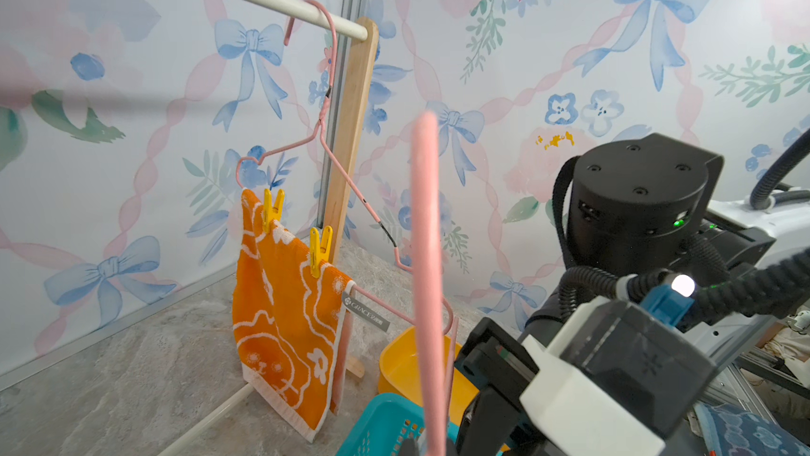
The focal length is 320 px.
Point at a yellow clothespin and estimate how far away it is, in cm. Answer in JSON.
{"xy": [319, 244], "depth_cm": 35.5}
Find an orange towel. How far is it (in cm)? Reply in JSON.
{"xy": [290, 319], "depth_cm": 42.1}
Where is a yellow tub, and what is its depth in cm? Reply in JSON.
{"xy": [401, 370], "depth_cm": 57.9}
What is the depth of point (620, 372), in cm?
8.5
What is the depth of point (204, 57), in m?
0.477
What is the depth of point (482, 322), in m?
0.178
